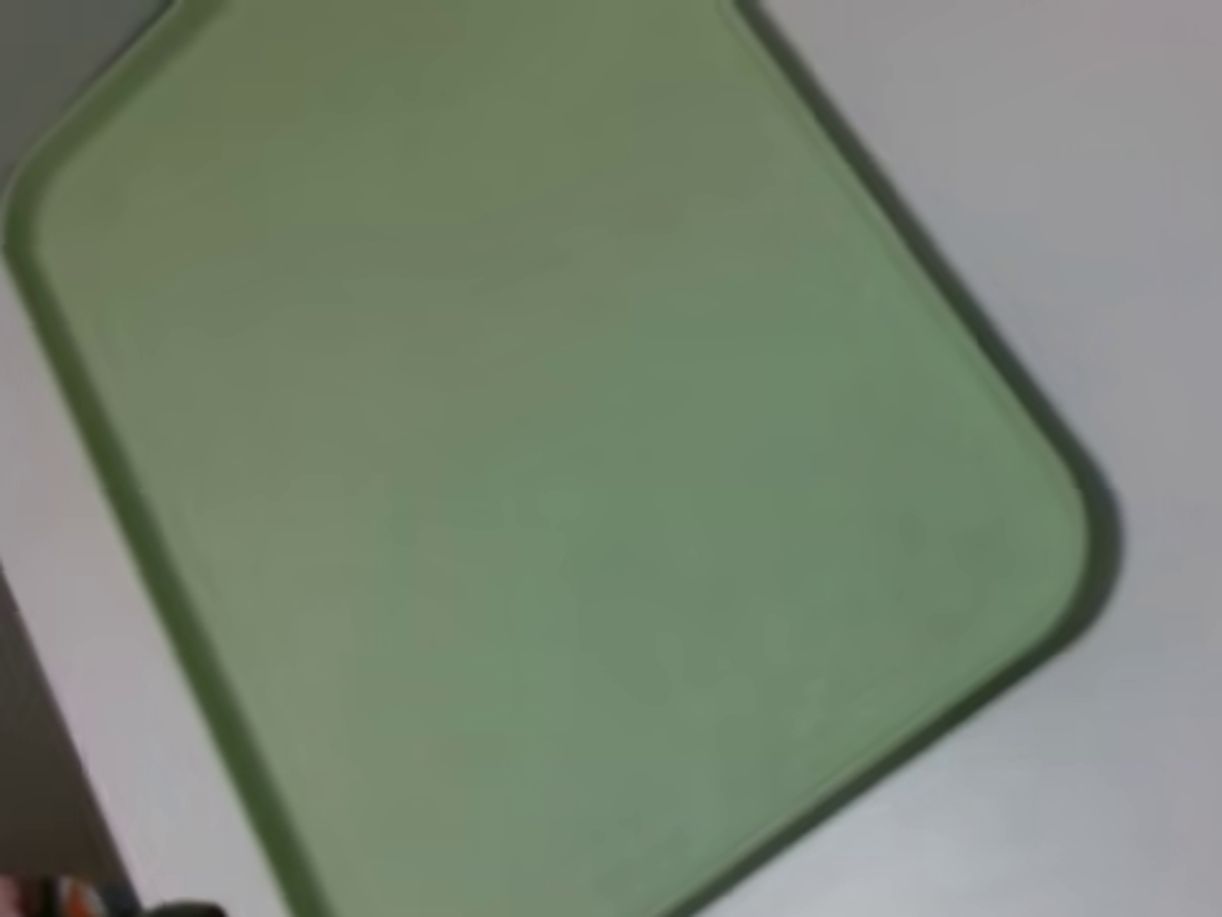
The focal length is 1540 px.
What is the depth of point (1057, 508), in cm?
40.7
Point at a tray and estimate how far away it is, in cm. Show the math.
Location: (563, 487)
Edges: (174, 645), (857, 152)
Span in pixels = √((857 - 174)² + (645 - 152)²) = 842 px
True span ≈ 27.1 cm
Depth = focal length × true span / span in pixels = 1540 × 27.1 / 842 = 49.6 cm
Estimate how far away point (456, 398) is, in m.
0.487
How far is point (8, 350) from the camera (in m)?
0.568
